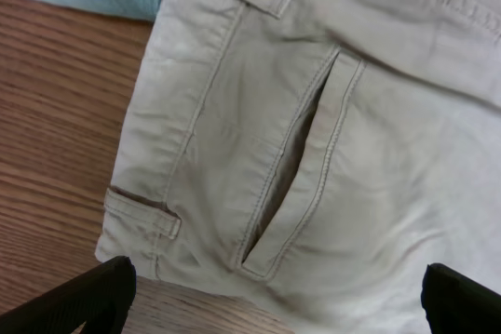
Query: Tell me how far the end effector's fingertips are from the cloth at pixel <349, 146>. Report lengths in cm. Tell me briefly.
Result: It measures 13.2 centimeters.
